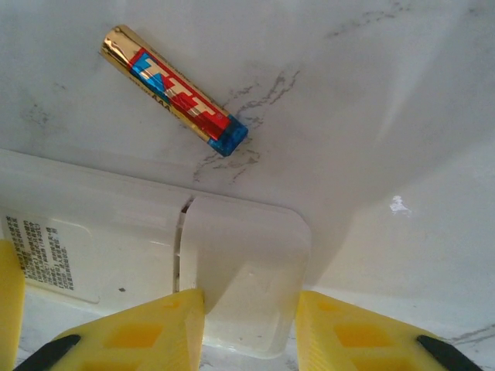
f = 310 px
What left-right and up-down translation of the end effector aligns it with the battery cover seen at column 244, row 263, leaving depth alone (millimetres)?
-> Left by 1 millimetre; up by 16 millimetres
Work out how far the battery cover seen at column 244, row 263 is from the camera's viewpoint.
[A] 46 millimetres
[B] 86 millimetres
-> B
